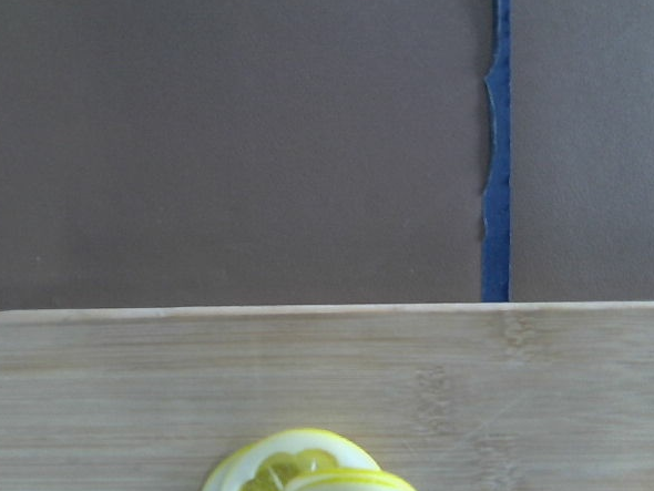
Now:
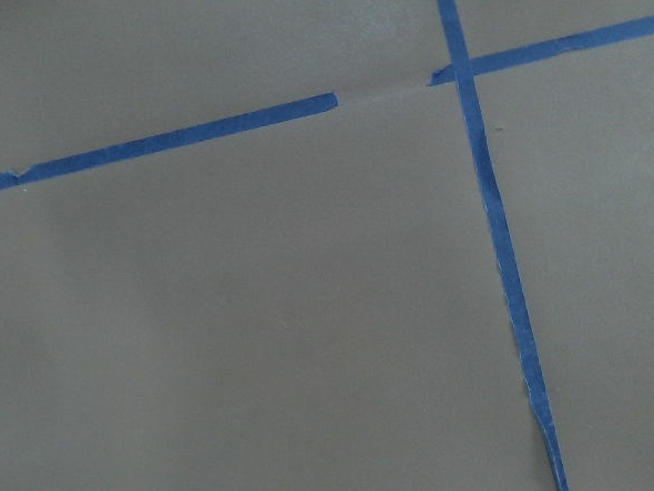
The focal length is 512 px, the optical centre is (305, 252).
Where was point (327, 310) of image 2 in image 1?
out of view
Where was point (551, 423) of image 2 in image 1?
out of view
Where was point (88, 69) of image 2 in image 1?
out of view
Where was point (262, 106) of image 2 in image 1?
out of view
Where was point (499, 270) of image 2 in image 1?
out of view
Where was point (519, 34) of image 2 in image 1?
out of view
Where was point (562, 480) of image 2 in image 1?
[504, 24]
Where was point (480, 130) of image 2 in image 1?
out of view
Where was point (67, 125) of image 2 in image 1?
out of view
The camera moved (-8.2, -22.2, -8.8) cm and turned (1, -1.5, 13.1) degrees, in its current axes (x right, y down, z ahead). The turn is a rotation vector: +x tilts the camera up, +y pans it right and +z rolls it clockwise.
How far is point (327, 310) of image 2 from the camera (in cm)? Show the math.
Match in image 1: out of view, so can't triangulate
Depth ~ 29.0 cm
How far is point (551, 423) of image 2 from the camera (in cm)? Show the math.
Match in image 1: out of view, so can't triangulate
Depth ~ 28.0 cm
